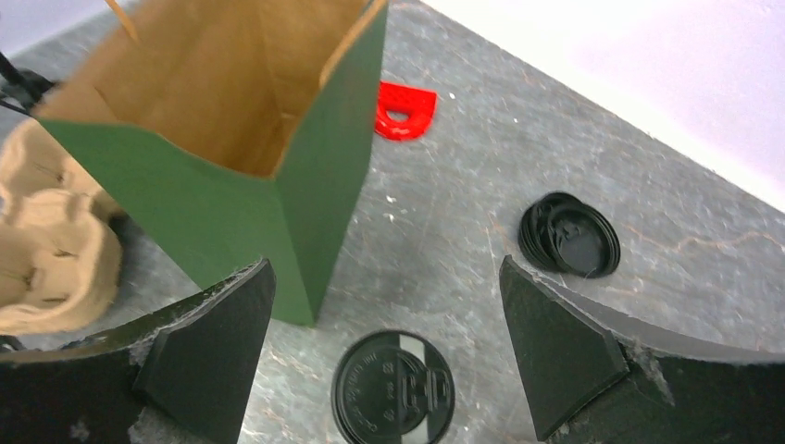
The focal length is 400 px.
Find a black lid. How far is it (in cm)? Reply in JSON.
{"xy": [393, 386], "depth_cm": 28.0}
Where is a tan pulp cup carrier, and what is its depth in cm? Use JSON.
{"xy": [61, 252], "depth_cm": 37.4}
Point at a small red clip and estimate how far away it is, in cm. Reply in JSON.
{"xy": [410, 101], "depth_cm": 54.1}
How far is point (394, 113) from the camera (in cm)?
55.1
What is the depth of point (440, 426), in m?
0.270
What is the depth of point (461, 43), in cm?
64.1
